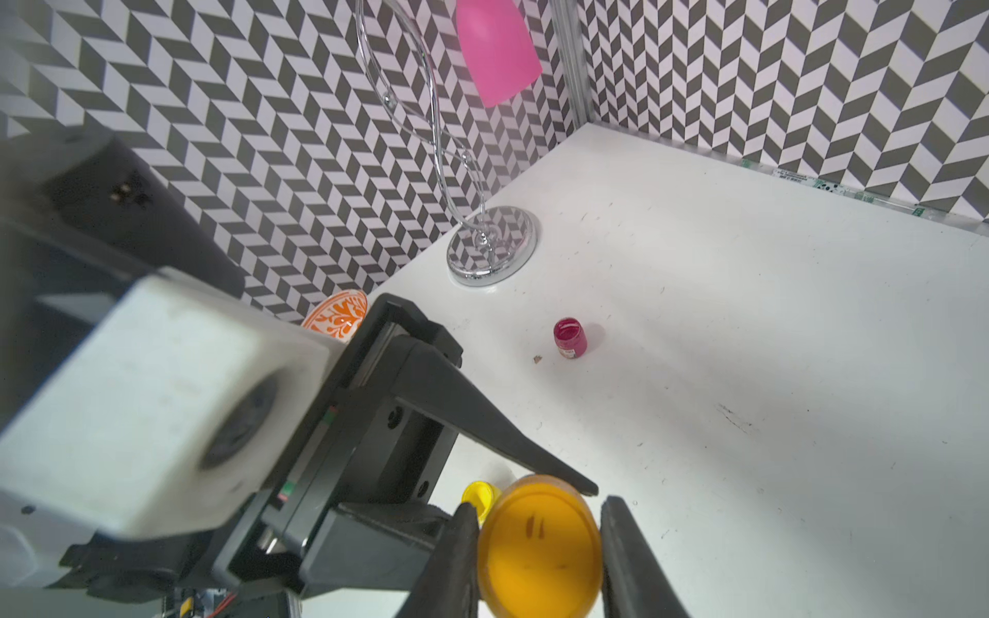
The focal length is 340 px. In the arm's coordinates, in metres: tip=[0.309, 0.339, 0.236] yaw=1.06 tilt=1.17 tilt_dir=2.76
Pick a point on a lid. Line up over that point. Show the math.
Lid: pixel (539, 562)
Where the gripper would land: (538, 522)
Gap right in the image: about -0.001 m
Gap up in the image: about -0.009 m
Image right, in the arm's axes = (cos(yaw), sin(yaw)) = (cos(1.06), sin(1.06)) = (0.489, 0.872)
Image up, in the arm's axes = (-sin(yaw), cos(yaw)) = (-0.872, 0.489)
Move = gap right * image right + gap up * image up = -0.001 * (0.489, 0.872) + (-0.009) * (-0.872, 0.489) = (0.007, -0.005) m
Goal = tip + move = (0.309, 0.339) + (0.007, -0.005) = (0.316, 0.334) m
Length of the move = sqrt(0.007^2 + (-0.005)^2) = 0.009 m
Already lined up (within 0.02 m)? 0.009 < 0.02, so yes
